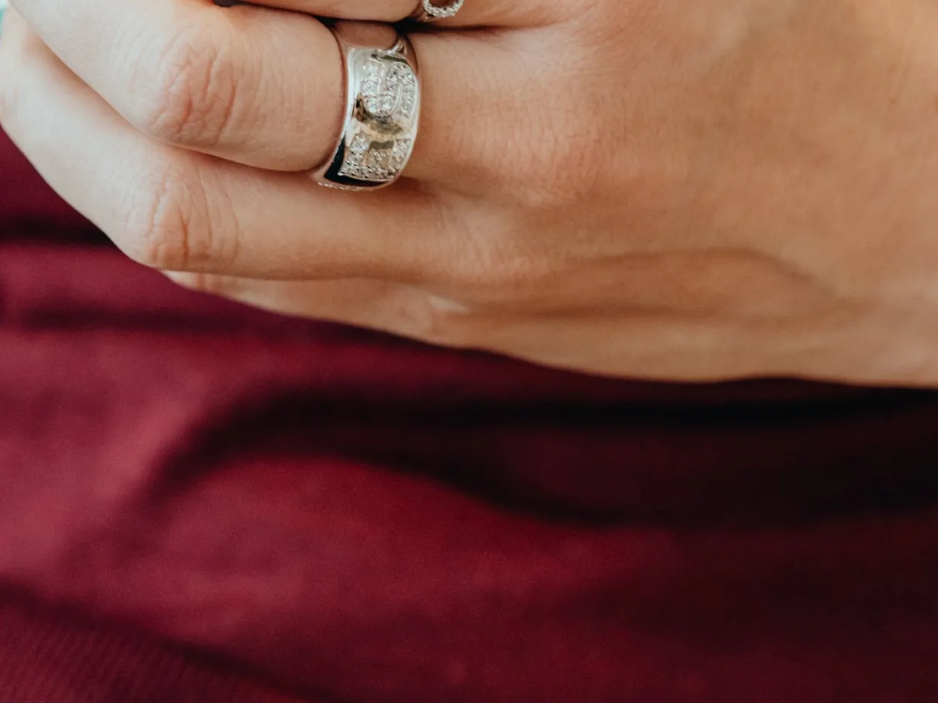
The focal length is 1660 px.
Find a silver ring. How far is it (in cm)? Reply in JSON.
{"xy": [374, 108], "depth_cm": 19.6}
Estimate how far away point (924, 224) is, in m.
0.241
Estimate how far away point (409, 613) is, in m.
0.269
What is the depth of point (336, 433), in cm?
28.5
